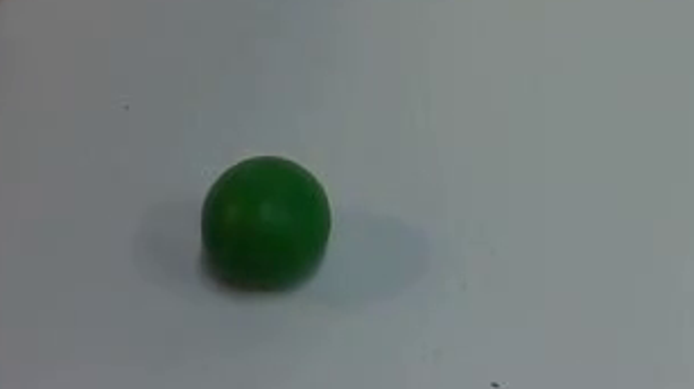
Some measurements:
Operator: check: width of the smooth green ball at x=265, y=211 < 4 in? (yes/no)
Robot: Yes.
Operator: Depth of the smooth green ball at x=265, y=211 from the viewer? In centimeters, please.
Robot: 45.3 cm.
